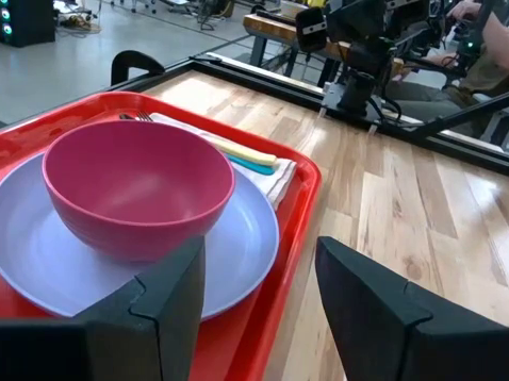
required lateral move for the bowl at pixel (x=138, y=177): left
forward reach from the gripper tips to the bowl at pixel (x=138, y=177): 0.225m
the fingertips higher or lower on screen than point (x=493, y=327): higher
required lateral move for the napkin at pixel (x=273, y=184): right
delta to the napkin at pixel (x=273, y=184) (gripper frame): right 0.037m, down 0.081m and forward 0.317m
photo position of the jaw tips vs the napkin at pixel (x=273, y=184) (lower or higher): lower
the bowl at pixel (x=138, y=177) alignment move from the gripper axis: left 0.104m and down 0.043m
